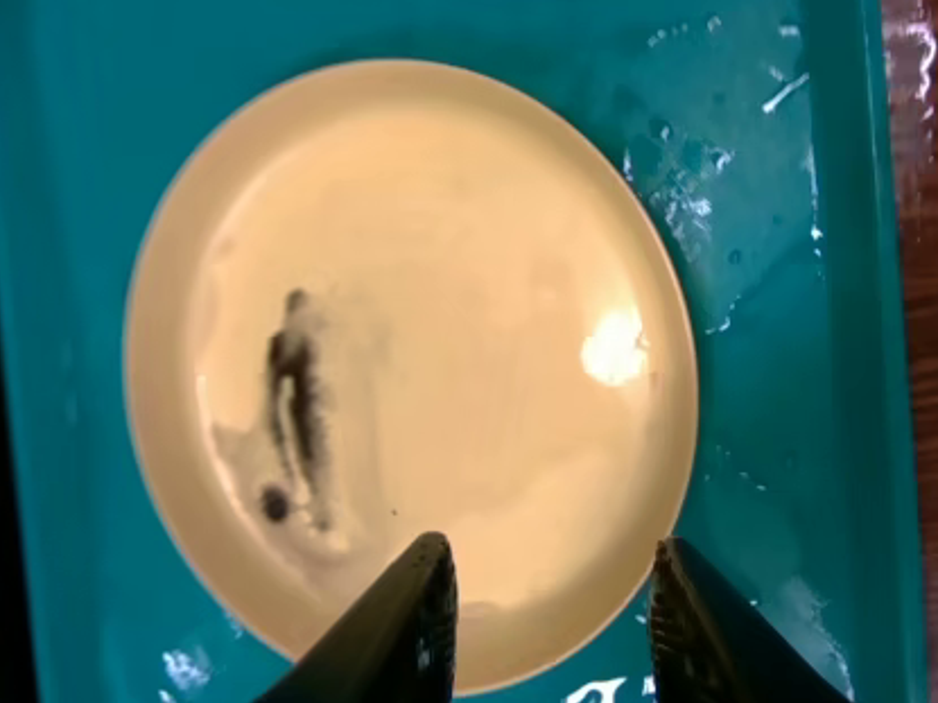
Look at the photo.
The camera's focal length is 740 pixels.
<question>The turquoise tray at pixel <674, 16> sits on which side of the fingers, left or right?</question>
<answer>right</answer>
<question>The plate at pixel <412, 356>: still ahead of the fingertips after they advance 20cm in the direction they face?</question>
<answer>no</answer>
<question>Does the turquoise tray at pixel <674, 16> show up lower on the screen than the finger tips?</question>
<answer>no</answer>
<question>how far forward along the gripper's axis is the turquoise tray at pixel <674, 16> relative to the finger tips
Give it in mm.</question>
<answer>147mm</answer>
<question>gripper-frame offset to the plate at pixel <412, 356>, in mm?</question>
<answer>44mm to the left, then 38mm down, then 130mm forward</answer>
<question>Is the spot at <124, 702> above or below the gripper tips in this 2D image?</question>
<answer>below</answer>
